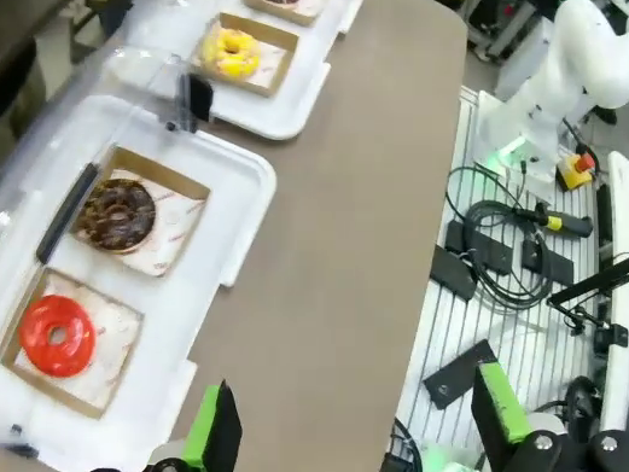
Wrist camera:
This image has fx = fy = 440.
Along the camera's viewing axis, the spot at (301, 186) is 59.6 centimetres out.
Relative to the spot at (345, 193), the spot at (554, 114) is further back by 16.1 centimetres.
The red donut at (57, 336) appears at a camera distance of 42.0 centimetres.
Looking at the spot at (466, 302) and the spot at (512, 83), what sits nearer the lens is the spot at (466, 302).
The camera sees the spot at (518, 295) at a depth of 76.3 centimetres.
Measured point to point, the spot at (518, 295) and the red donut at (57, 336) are 75.4 centimetres apart.
